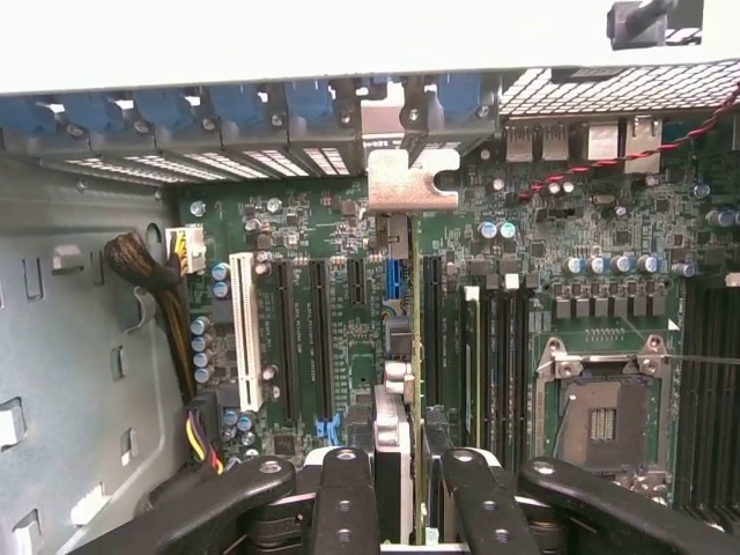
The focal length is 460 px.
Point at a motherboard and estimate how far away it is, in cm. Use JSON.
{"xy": [550, 291], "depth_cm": 24.9}
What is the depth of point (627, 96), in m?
0.178
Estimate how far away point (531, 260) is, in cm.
24.7
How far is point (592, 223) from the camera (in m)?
0.244
